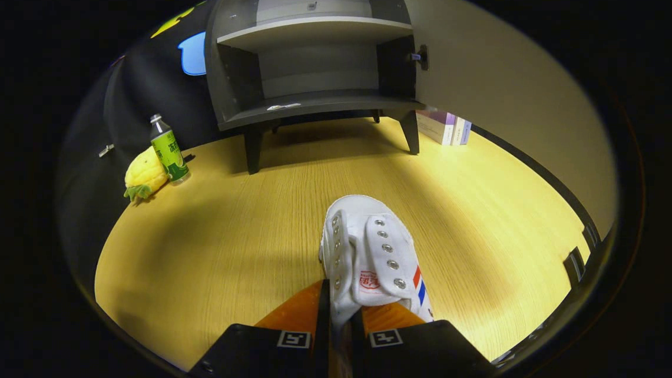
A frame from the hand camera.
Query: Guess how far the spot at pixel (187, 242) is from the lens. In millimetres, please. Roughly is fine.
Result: 209mm
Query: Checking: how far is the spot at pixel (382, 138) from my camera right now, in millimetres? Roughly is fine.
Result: 442mm
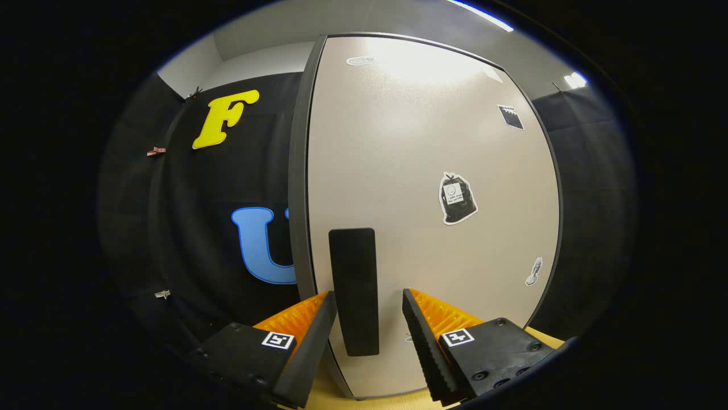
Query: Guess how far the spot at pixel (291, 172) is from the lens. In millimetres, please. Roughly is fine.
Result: 147mm
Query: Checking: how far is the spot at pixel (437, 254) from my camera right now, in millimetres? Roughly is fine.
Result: 158mm
